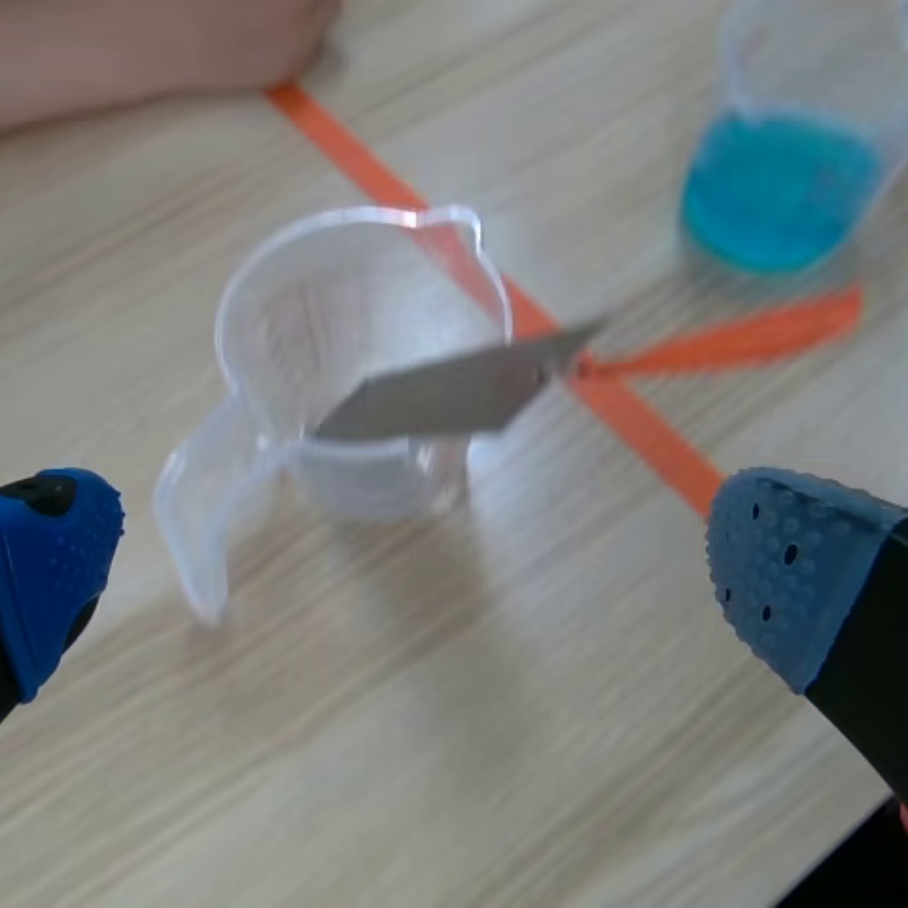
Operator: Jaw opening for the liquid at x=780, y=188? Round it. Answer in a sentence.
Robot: Side to side, the width of the liquid at x=780, y=188 is about 7 cm.
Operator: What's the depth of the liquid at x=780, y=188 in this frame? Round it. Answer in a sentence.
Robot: The image puts the liquid at x=780, y=188 at a depth of 29 cm.
